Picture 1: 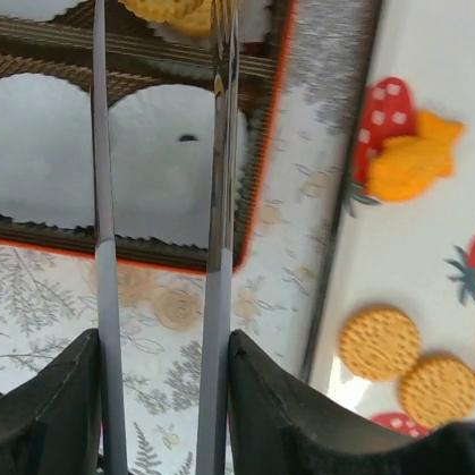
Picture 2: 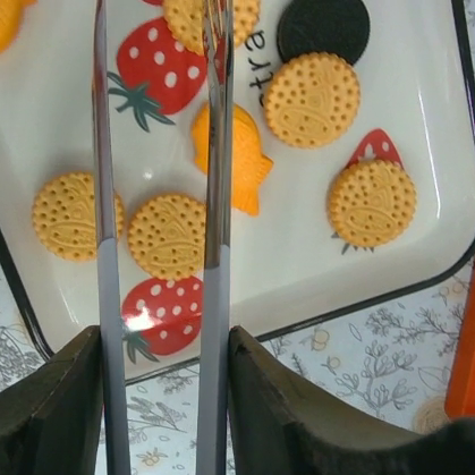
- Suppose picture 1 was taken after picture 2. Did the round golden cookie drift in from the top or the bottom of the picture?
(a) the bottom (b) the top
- (b)
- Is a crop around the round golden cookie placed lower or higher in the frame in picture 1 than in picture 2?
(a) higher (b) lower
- (b)
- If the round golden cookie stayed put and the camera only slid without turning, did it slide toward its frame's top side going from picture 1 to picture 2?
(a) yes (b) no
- (b)
